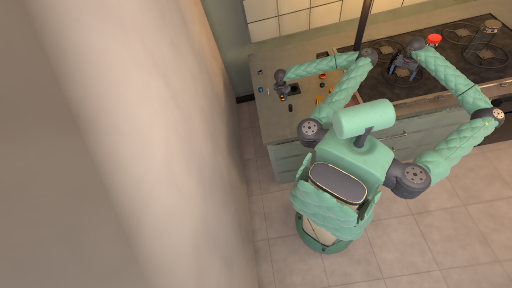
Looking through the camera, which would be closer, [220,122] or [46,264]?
[46,264]

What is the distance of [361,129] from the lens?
33.05 inches

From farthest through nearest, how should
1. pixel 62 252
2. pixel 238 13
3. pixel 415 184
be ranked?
pixel 238 13, pixel 415 184, pixel 62 252

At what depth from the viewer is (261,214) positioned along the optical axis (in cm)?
230.6

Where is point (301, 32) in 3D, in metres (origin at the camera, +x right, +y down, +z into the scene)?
(0.488, -1.197, 2.428)

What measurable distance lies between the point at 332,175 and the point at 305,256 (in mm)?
1396

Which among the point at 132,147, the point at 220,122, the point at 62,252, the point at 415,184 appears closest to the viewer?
the point at 62,252

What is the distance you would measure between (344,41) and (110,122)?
2.121m

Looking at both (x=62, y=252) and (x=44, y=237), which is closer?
(x=44, y=237)

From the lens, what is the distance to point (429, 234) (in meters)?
1.972

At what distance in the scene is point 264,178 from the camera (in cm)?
249.9

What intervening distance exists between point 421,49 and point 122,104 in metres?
1.426

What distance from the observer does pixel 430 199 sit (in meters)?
2.110

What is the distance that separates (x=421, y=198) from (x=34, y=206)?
263.5 cm

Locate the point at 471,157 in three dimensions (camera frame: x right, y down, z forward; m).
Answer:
(2.132, 0.134, 2.237)

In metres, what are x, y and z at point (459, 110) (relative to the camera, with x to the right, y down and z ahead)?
(1.445, -0.238, 1.606)

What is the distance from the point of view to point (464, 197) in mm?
2070

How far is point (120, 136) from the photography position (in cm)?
59.0

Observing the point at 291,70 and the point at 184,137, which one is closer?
the point at 184,137

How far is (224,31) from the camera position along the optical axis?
230.5 cm

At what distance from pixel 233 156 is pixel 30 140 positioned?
5.679ft

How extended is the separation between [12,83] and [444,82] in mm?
1597

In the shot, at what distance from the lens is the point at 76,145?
453mm
